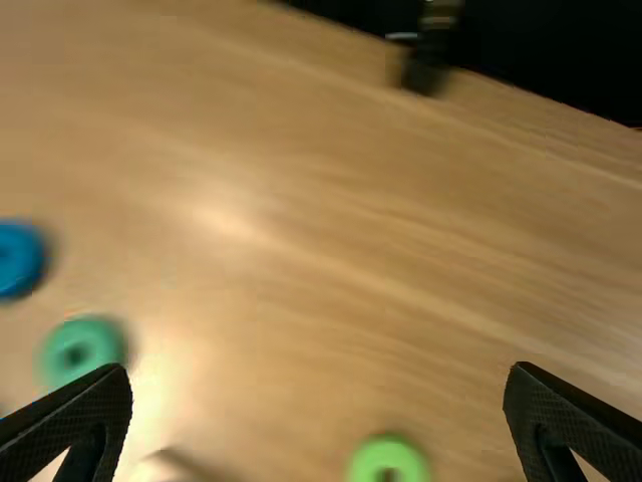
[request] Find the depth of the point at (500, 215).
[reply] ~33.4 centimeters
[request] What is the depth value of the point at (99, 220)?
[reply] ~33.4 centimeters
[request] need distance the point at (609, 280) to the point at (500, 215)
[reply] ~10.1 centimeters
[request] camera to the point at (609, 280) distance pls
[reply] ~31.7 centimeters
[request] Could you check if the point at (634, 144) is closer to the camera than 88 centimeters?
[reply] yes
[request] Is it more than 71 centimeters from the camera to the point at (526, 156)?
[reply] no
